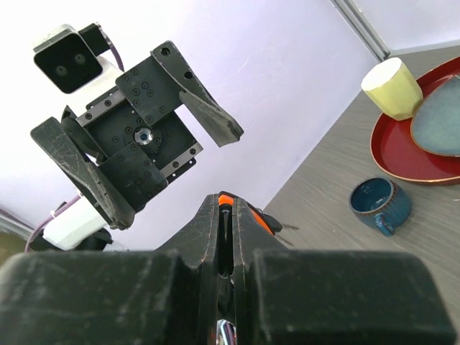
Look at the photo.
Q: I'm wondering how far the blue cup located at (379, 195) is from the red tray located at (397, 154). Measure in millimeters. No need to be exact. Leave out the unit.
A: 110
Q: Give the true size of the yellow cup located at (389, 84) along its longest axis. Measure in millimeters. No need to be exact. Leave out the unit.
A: 121
